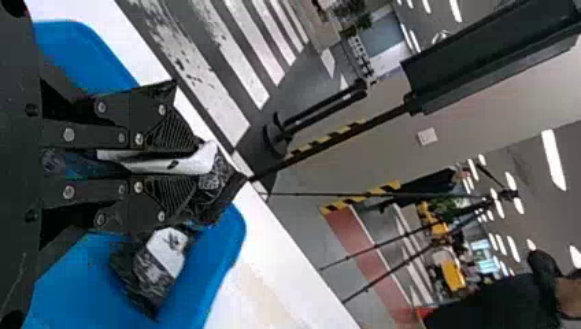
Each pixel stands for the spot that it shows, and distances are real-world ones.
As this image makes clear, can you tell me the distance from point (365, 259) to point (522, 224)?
5.468 metres

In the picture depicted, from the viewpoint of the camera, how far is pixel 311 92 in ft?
14.838

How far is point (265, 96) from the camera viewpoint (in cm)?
290.9

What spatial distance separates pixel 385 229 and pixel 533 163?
2723 millimetres

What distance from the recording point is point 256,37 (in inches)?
132.12

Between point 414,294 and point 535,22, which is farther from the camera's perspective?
point 414,294

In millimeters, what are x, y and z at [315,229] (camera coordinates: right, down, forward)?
(233, 617, 2765)

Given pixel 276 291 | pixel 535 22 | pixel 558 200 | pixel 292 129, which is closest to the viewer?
pixel 276 291

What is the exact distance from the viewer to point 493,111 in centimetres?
220.7

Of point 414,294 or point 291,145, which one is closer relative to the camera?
point 291,145

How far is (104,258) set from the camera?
1.011ft

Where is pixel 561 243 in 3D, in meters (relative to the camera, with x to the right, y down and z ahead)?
(4.816, 1.426, 5.239)

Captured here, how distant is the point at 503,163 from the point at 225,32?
253.73 inches

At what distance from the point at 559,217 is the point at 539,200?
1.969 feet

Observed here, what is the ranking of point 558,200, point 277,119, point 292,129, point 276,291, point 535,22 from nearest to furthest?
point 276,291, point 535,22, point 292,129, point 277,119, point 558,200

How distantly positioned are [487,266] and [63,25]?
10718 millimetres

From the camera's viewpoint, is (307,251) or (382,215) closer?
(307,251)

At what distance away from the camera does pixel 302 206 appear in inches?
106.27

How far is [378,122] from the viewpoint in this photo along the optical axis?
5.286ft

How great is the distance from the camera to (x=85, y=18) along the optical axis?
422 millimetres

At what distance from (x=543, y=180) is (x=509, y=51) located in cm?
470.1

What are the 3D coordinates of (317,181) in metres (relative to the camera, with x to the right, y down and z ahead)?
(0.249, 0.172, 2.804)

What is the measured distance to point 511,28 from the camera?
1.368 meters
